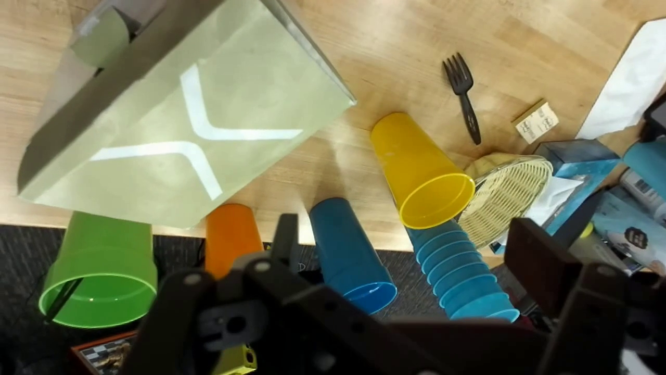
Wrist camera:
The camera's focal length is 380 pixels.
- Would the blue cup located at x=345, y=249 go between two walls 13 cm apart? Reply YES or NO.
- YES
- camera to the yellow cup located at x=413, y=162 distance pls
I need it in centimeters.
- 40.7 cm
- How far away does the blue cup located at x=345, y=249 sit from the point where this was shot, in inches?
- 19.3 in
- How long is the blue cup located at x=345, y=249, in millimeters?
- 169 mm
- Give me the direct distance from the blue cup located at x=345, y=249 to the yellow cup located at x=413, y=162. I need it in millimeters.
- 153 mm
